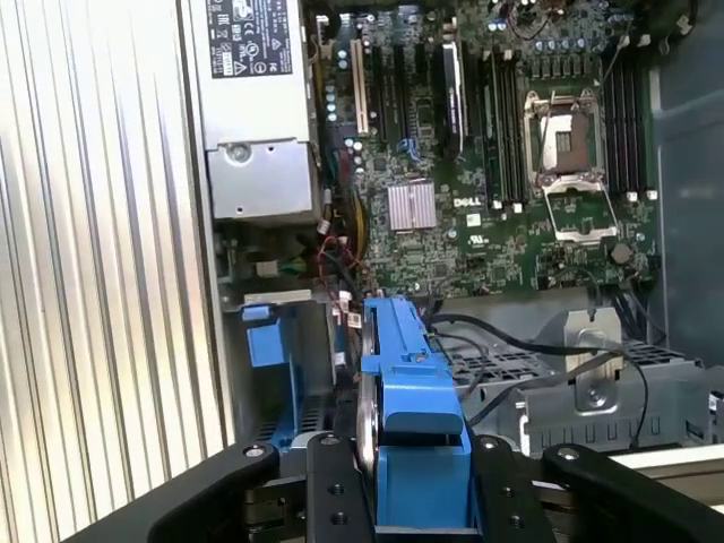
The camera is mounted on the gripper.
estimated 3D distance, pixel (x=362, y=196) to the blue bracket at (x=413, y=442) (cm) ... 36.2
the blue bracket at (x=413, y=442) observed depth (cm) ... 10.3
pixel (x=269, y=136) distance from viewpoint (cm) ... 29.0
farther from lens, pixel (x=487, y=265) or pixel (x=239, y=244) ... pixel (x=487, y=265)
